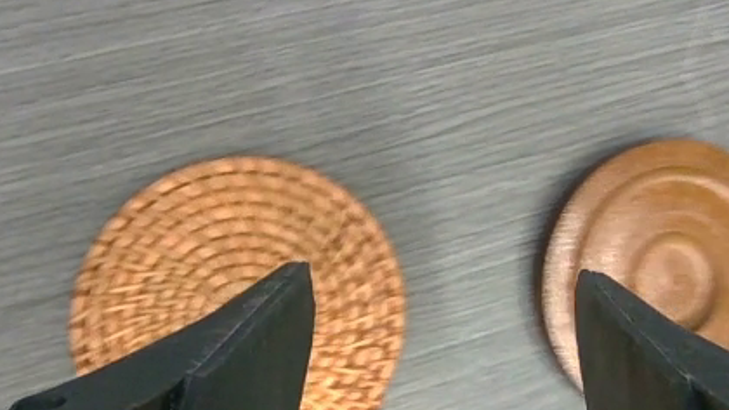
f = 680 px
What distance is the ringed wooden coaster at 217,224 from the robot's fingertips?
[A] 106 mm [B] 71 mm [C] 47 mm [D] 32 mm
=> A
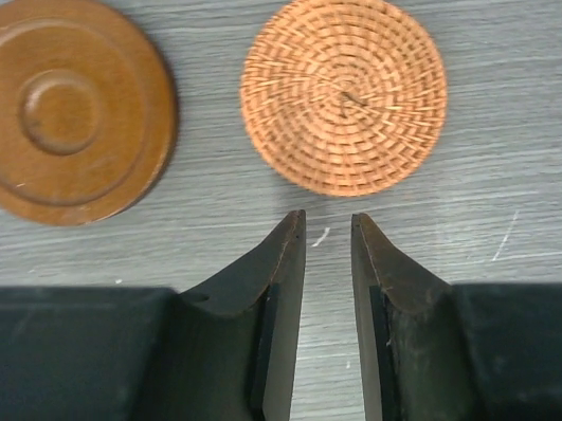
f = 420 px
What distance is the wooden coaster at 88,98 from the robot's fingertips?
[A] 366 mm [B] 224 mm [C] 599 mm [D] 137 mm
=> D
